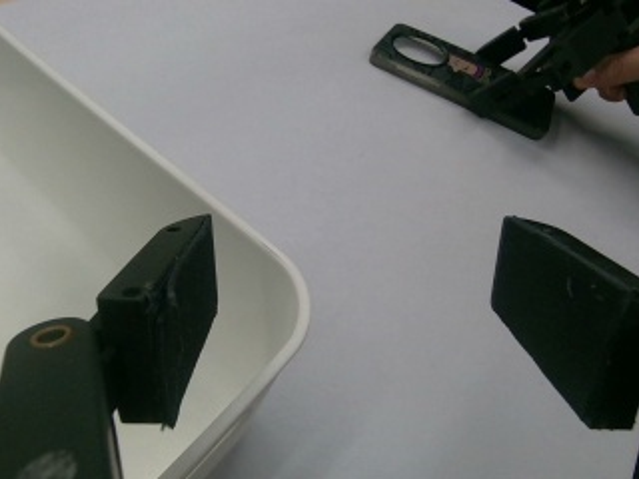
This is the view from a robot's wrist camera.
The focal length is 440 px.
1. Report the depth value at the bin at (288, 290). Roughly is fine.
Estimated at 0.12 m.
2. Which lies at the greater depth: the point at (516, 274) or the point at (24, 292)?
It would be the point at (24, 292).
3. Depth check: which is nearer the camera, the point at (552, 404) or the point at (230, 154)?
The point at (552, 404).
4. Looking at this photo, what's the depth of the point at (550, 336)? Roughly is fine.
I'd estimate 0.09 m.
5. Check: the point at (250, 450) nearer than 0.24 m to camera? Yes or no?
Yes
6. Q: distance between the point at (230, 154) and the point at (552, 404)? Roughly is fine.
The distance is about 0.23 m.
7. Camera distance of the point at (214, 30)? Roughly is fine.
It's about 0.36 m away.
